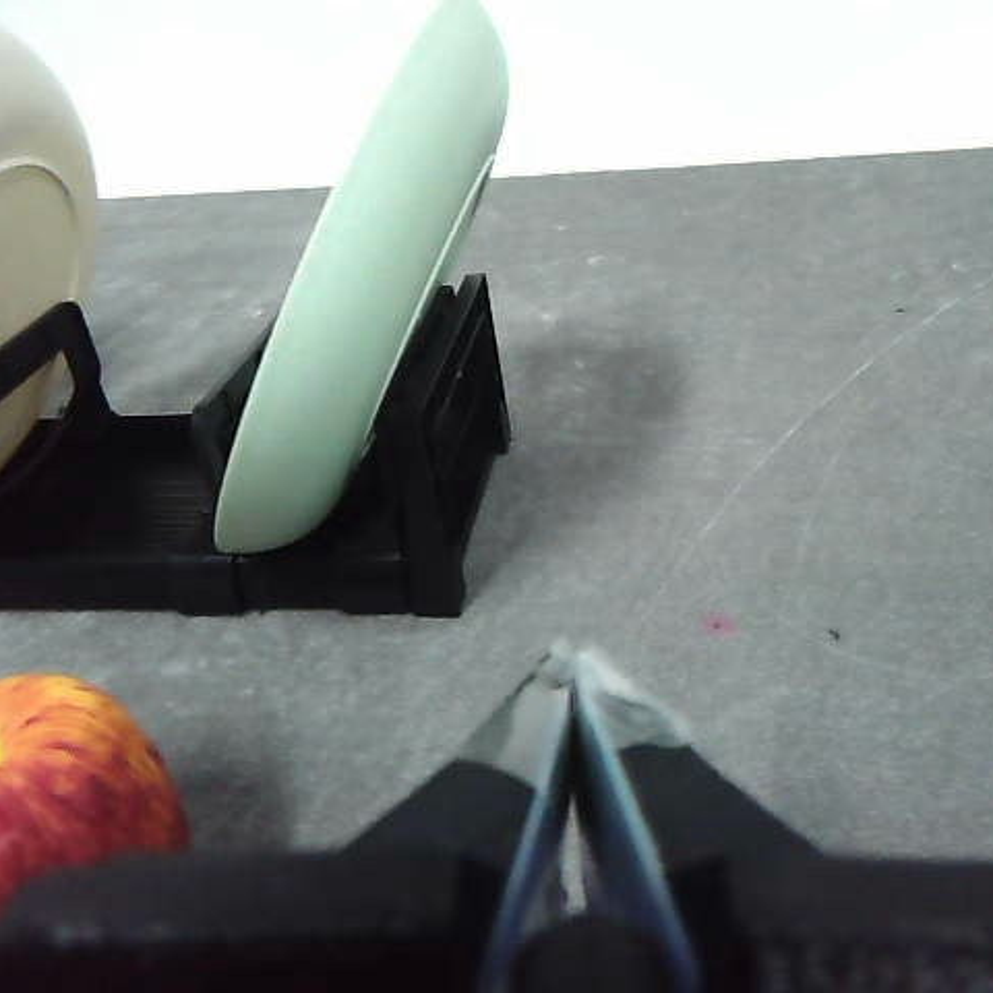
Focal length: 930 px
Should the hand be moved left or right to match up with the apple? Left.
The apple — depth? 19.4 cm.
Vertical misalignment, gripper frame, to the apple: how much and which way? Down: 5.2 cm.
